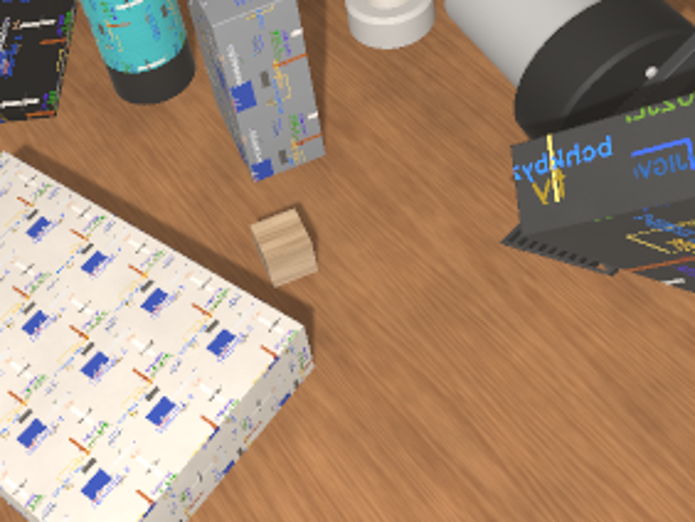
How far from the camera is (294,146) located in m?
0.839

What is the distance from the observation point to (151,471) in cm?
65.3

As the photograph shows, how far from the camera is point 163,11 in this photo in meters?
0.855

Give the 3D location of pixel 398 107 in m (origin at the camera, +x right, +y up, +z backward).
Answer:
(0.040, 0.125, -0.883)

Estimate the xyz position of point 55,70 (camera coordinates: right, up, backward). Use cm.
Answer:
(-26.4, 17.3, -94.4)

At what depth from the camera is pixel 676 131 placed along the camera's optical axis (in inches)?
15.61

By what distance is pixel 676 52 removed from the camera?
483mm

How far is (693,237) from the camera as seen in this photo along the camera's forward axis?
17.56 inches

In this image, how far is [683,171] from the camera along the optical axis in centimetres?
39.3

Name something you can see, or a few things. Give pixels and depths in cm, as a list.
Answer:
- block (284, 247): 76.8 cm

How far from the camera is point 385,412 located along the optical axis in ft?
2.377
